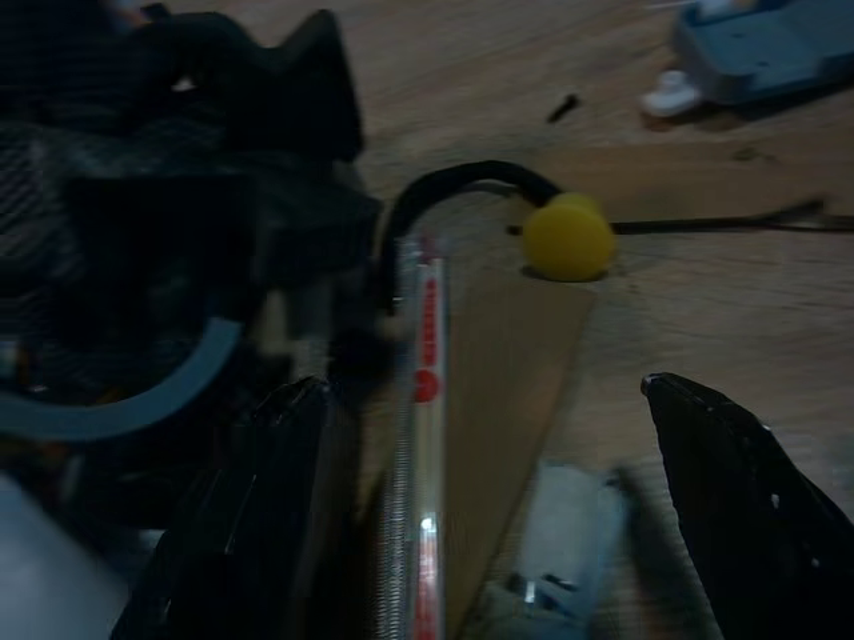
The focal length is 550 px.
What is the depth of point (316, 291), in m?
0.155
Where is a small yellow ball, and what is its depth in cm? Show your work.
Location: (567, 236)
Endpoints: (530, 263), (605, 220)
Apparent span = sqrt((605 - 530)**2 + (263 - 220)**2) = 86 px
True span ~ 2.8 cm
Depth = focal length * true span / apparent span = 550 * 2.8 / 86 = 17.9 cm
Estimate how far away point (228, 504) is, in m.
0.070
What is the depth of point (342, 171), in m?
0.154
